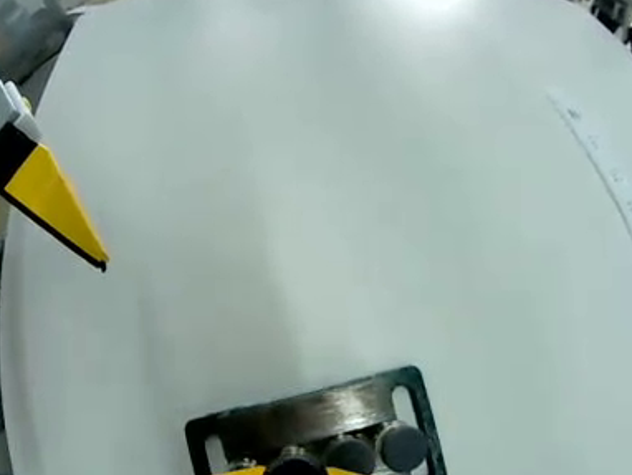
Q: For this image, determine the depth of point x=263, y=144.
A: approximately 26.3 centimeters
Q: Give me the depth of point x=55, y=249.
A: approximately 22.0 centimeters
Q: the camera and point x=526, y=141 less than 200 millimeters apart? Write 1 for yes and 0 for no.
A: 0
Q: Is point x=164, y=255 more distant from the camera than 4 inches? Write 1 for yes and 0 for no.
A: 1
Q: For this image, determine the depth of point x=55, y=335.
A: approximately 18.9 centimeters
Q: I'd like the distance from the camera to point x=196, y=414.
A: approximately 17.3 centimeters
